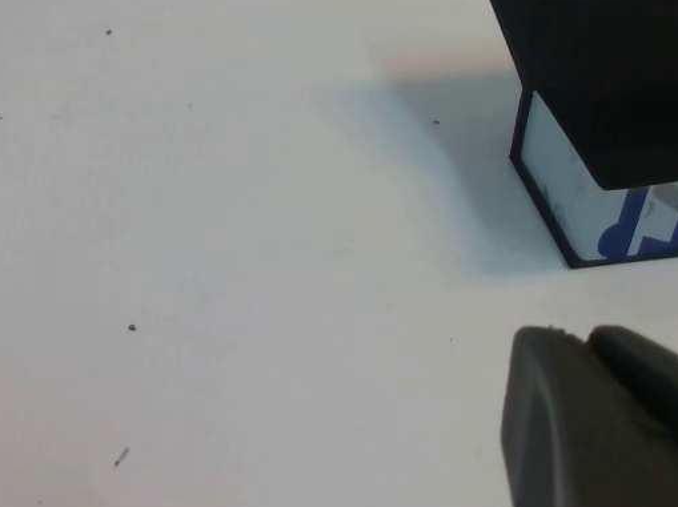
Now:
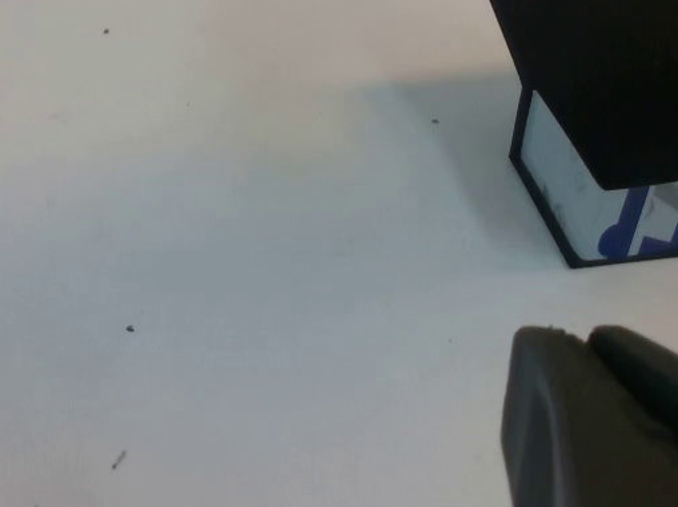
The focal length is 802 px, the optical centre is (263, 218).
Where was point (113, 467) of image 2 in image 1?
[116, 464]
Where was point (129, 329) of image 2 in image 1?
[131, 328]
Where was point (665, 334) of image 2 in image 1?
[664, 334]
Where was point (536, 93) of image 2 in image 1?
[536, 94]
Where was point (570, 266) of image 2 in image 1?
[570, 267]
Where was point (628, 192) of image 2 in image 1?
[627, 192]
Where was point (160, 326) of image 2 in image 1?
[162, 325]
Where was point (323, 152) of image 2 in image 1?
[323, 152]
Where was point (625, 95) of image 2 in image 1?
[625, 96]
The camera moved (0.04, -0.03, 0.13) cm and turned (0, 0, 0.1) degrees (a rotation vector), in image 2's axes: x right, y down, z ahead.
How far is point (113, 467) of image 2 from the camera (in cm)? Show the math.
Match in image 1: (116, 464)
Lens distortion: small
With the camera's turn undone = (116, 464) rotated by (0, 0, -0.1) degrees = (116, 464)
Disparity in x = 116 - 113 = 3 px, too small to triangulate
Depth by eye ≈ 24.7 cm
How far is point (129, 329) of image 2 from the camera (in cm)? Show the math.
Match in image 1: (131, 328)
Lens distortion: small
With the camera's turn undone = (131, 328) rotated by (0, 0, -0.1) degrees = (131, 328)
Disparity in x = 131 - 129 = 2 px, too small to triangulate
Depth by eye ≈ 28.7 cm
